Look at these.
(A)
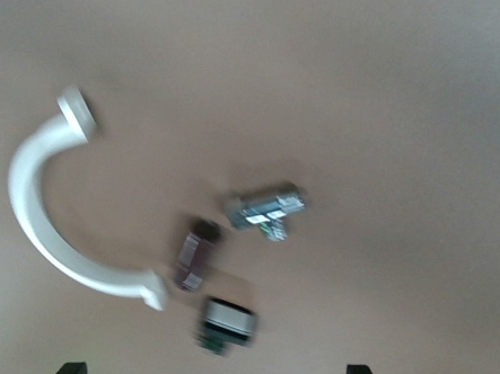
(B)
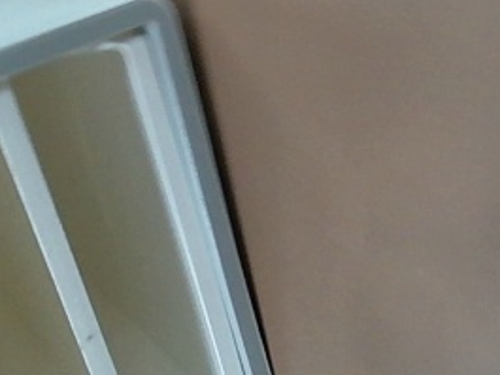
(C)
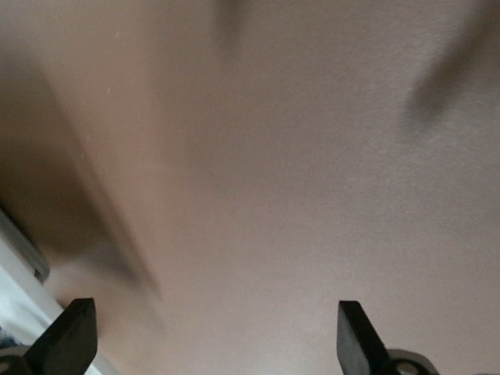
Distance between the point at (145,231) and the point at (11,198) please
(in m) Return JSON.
{"result_m": 0.195}
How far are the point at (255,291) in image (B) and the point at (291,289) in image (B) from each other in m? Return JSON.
{"result_m": 0.040}
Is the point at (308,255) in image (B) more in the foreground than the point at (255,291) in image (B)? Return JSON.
{"result": true}
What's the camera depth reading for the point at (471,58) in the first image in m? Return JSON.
{"result_m": 0.294}
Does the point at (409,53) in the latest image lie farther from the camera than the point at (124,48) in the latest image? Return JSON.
{"result": false}
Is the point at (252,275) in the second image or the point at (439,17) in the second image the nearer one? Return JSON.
{"result": "point at (439,17) in the second image"}
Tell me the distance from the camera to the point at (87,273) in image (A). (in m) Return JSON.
{"result_m": 0.391}
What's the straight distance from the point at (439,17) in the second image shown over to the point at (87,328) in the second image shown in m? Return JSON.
{"result_m": 0.232}
